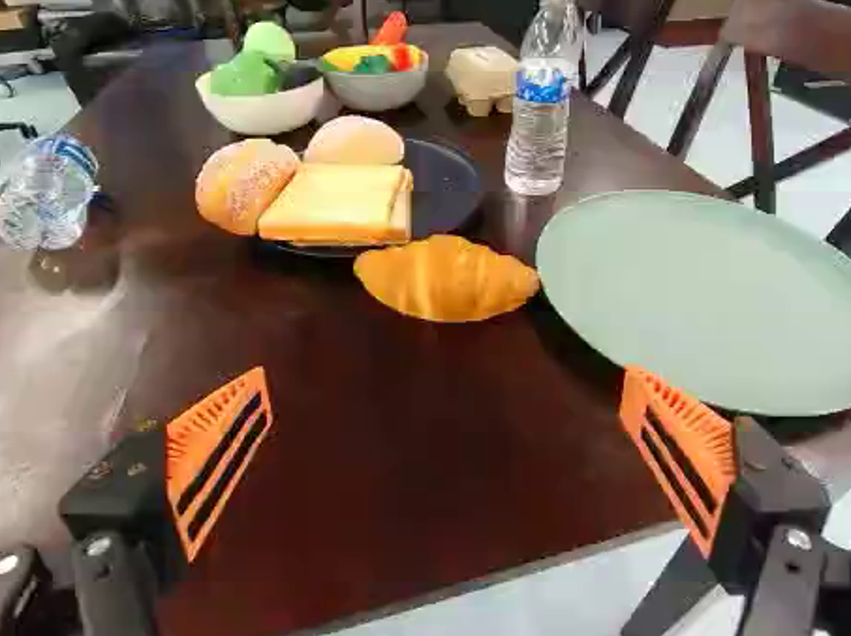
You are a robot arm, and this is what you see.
Judging by the image, which way, down or up, should the grey bowl located at (376, 89) go to reach the orange-brown croissant?

down

in the picture, is the egg carton located at (483, 81) down or up relative to the dark plate located at (455, 186)?

up

As seen in the frame, should the egg carton located at (483, 81) be carried up or down to reach the green plate located at (722, 301)?

down

